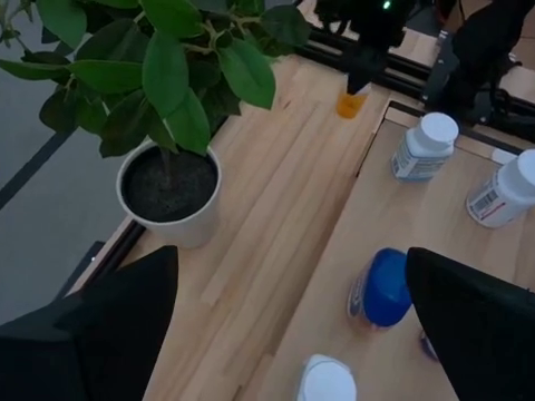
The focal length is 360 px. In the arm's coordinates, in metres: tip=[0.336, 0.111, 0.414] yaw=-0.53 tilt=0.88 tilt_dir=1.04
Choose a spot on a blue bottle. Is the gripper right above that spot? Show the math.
Blue bottle: at (379, 295)
Where the gripper would land: (277, 368)
Error right in the picture: about 0.082 m
Error up in the picture: about 0.047 m
Picture right, in the arm's axes = (cos(yaw), sin(yaw)) = (cos(-0.53), sin(-0.53)) = (0.863, -0.506)
Picture up, in the arm's axes = (-sin(yaw), cos(yaw)) = (0.506, 0.863)
Move = error right * picture right + error up * picture up = 0.082 * (0.863, -0.506) + 0.047 * (0.506, 0.863) = (0.095, -0.001) m
Goal = tip + move = (0.336, 0.111) + (0.095, -0.001) = (0.431, 0.110) m
Length of the move = sqrt(0.095^2 + (-0.001)^2) = 0.095 m
Lined up (within 0.02 m)? 0.095 >= 0.02, so no
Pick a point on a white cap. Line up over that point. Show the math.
White cap: at (436, 131)
Where the gripper would land: (277, 368)
Error right in the picture: about 0.167 m
Error up in the picture: about 0.218 m
Picture right, in the arm's axes = (cos(yaw), sin(yaw)) = (cos(-0.53), sin(-0.53)) = (0.863, -0.506)
Picture up, in the arm's axes = (-sin(yaw), cos(yaw)) = (0.506, 0.863)
Move = error right * picture right + error up * picture up = 0.167 * (0.863, -0.506) + 0.218 * (0.506, 0.863) = (0.254, 0.104) m
Goal = tip + move = (0.336, 0.111) + (0.254, 0.104) = (0.590, 0.215) m
Length of the move = sqrt(0.254^2 + 0.104^2) = 0.274 m
Already lined up (within 0.02 m)? 0.274 >= 0.02, so no
